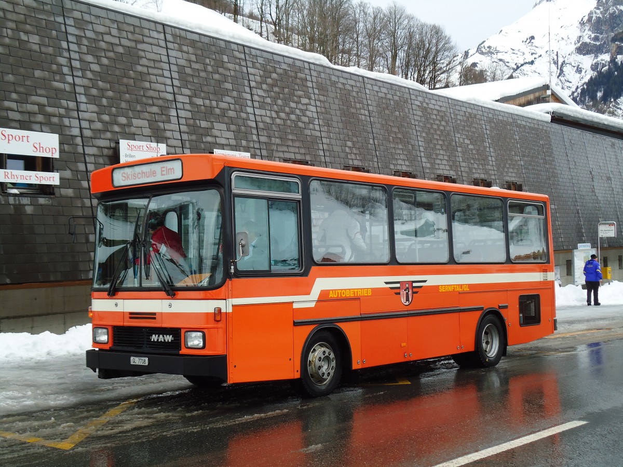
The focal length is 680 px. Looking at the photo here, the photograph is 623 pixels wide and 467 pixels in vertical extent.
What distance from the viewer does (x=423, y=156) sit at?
85.6 ft

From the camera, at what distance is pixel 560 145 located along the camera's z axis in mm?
35344

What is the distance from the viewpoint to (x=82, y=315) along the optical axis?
15.1m

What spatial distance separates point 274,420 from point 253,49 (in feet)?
46.6

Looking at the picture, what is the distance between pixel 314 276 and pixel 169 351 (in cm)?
211

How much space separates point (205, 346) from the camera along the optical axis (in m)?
7.61

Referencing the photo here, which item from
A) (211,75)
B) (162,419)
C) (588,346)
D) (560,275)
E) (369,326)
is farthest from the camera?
(560,275)

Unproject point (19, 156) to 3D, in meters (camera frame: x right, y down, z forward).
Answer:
(-6.09, -1.60, 14.13)

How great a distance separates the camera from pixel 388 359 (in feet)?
32.4

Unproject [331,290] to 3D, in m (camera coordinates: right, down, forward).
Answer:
(0.27, 0.76, 9.05)

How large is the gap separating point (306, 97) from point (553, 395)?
1424cm

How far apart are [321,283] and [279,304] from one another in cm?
83

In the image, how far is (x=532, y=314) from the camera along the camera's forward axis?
13023 millimetres

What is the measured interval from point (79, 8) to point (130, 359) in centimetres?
1047

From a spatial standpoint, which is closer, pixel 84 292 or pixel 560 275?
pixel 84 292

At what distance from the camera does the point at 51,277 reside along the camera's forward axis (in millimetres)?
14141

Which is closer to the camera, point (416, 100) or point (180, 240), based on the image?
point (180, 240)

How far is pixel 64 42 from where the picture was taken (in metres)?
15.1

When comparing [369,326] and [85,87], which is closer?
[369,326]

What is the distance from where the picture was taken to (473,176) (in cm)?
2877

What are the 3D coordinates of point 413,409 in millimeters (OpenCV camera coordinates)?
(1219, 2101, 8102)

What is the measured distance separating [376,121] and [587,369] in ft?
47.8

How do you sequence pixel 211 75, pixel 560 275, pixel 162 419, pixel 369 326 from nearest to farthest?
1. pixel 162 419
2. pixel 369 326
3. pixel 211 75
4. pixel 560 275
